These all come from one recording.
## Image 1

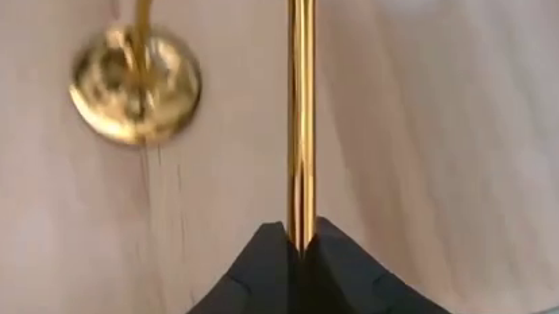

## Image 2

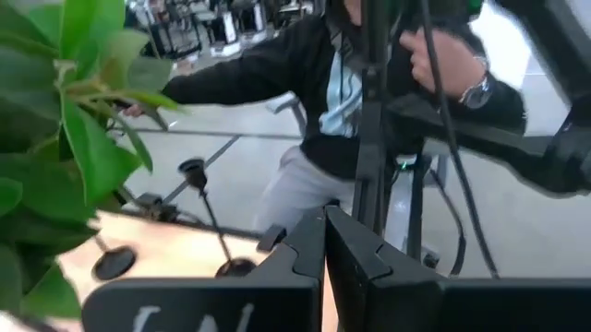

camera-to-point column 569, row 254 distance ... 48.0 inches.
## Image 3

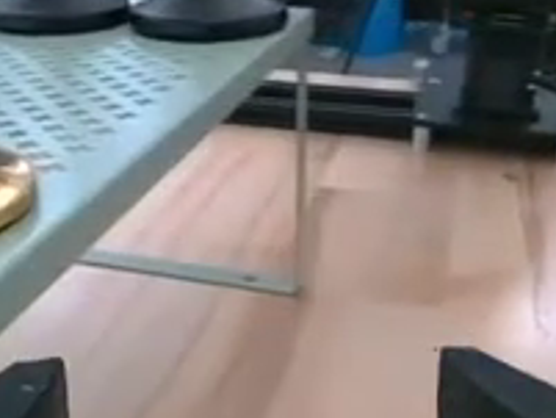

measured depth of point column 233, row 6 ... 14.6 inches.
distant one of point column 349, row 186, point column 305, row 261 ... Point column 349, row 186.
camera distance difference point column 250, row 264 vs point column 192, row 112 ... 9.3 inches.
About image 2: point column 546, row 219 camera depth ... 54.5 inches.
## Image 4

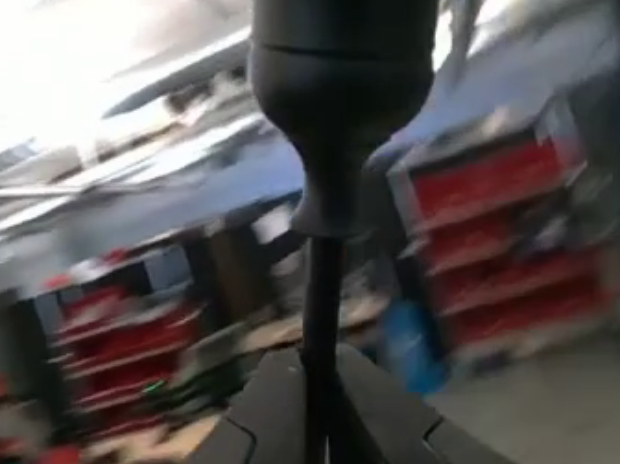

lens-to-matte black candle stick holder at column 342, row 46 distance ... 3.0 inches.
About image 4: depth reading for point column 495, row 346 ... 167.7 inches.
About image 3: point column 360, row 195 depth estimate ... 24.5 inches.
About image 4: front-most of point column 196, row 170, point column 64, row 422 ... Point column 64, row 422.
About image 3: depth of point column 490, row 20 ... 27.6 inches.
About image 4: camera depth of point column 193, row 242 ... 172.8 inches.
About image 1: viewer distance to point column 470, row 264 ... 10.5 inches.
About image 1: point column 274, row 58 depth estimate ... 10.4 inches.
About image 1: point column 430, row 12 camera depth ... 12.3 inches.
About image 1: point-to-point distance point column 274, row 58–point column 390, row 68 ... 3.1 inches.
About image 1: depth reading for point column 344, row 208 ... 9.9 inches.
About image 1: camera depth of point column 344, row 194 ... 10.0 inches.
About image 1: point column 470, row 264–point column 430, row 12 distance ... 6.8 inches.
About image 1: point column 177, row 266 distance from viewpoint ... 8.4 inches.
